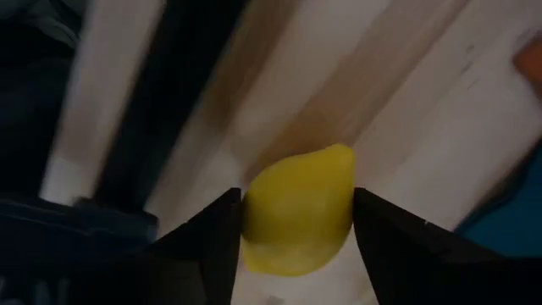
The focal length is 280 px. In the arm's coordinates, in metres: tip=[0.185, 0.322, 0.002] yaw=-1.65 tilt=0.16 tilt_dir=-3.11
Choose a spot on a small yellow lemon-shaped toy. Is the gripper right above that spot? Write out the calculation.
Small yellow lemon-shaped toy: at (298, 210)
Going straight down, the gripper lands at: (298, 203)
Gap right in the image ≈ -0.002 m
Gap up in the image ≈ 0.011 m (measured in the arm's xy plane; from this camera angle, the point appears below the landing spot)
Image right, in the arm's axes = (cos(yaw), sin(yaw)) = (cos(-1.65), sin(-1.65)) = (-0.079, -0.997)
Image up, in the arm's axes = (-sin(yaw), cos(yaw)) = (0.997, -0.079)
Move = gap right × image right + gap up × image up = -0.002 × (-0.079, -0.997) + 0.011 × (0.997, -0.079) = (0.011, 0.001) m
Goal = tip + move = (0.185, 0.322) + (0.011, 0.001) = (0.196, 0.323) m
Distance to move = √(0.011² + 0.001²) = 0.011 m
Lined up (within 0.02 m)? 0.011 < 0.02, so yes
